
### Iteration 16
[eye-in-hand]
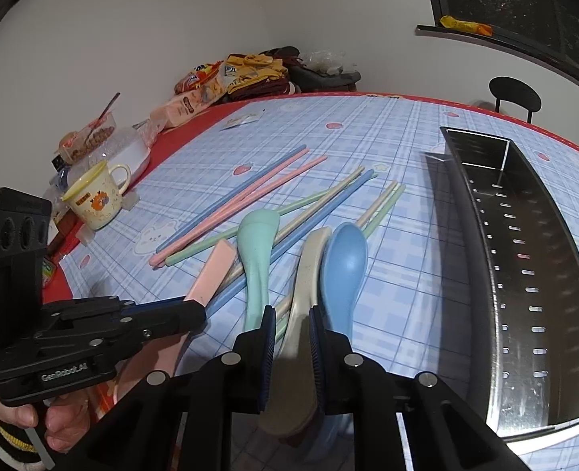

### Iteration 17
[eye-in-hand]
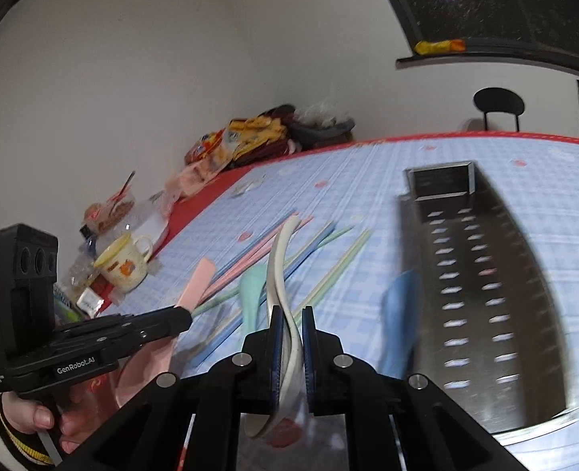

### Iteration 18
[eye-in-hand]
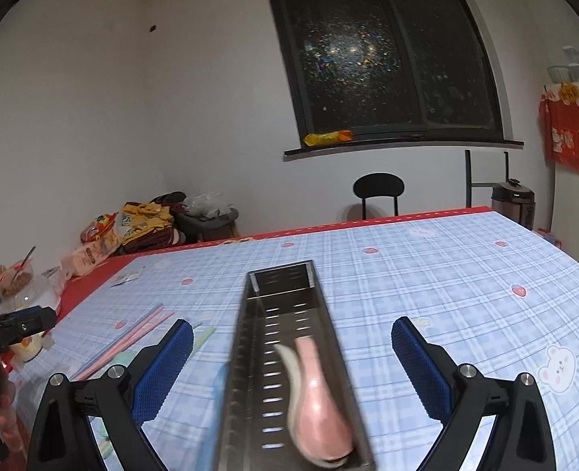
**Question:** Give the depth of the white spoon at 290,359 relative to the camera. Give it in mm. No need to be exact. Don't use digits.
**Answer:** Two hundred three millimetres.

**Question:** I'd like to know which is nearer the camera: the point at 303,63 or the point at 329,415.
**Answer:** The point at 329,415.

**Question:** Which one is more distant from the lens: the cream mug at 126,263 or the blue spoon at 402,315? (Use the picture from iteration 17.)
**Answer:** The cream mug.

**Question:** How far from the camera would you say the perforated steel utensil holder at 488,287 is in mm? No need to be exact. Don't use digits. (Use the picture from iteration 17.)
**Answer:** One hundred forty-five millimetres.

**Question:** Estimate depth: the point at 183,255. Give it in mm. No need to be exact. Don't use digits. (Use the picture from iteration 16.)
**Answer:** Two hundred thirteen millimetres.

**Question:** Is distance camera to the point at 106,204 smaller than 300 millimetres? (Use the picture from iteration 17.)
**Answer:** No.

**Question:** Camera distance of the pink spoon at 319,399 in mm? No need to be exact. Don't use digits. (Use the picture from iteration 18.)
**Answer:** One hundred fifty-three millimetres.

